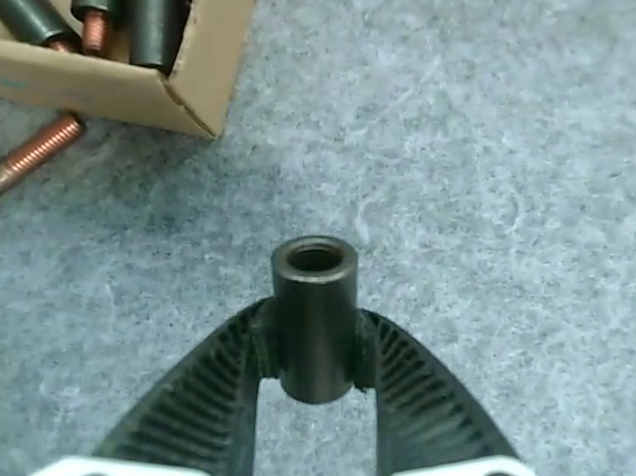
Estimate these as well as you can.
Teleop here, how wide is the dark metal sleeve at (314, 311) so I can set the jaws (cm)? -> about 1.9 cm
